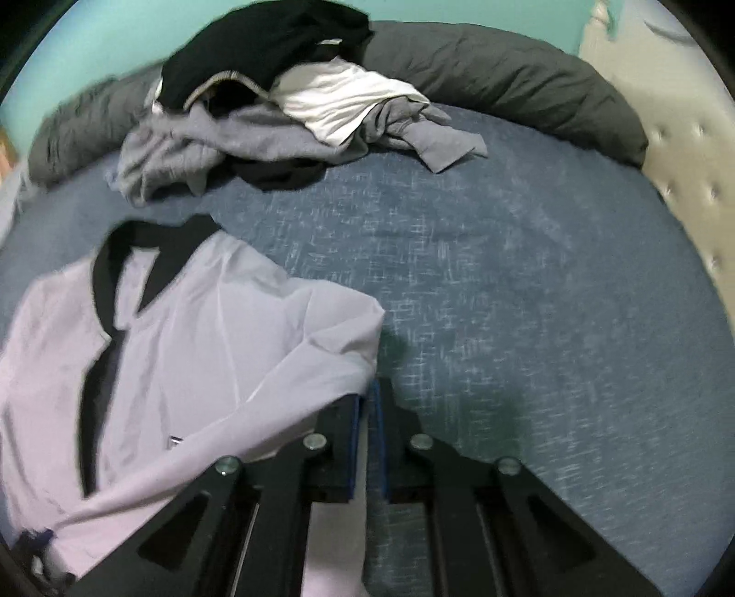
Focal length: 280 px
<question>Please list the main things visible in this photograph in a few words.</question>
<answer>Pale jacket, clothes pile, grey bedding, blue bed sheet, tufted headboard, gripper</answer>
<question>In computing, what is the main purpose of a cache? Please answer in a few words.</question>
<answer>Faster access to frequently used data</answer>
<question>the blue bed sheet at (506, 299) further from lens than the jacket at (184, 345)</question>
<answer>yep</answer>
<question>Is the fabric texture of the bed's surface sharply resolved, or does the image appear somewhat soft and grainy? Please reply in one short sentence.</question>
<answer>The image appears somewhat soft and grainy.</answer>
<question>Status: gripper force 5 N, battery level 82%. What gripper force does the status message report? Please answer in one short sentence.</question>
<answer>The reported gripper force is 5 N.</answer>
<question>the spot at (180, 116) or the spot at (274, 318) nearer to camera</question>
<answer>the spot at (274, 318)</answer>
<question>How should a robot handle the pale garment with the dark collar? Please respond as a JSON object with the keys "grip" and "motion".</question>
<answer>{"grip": "gently pinch a fold of the fabric", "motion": "lift slowly to avoid snagging or stretching"}</answer>
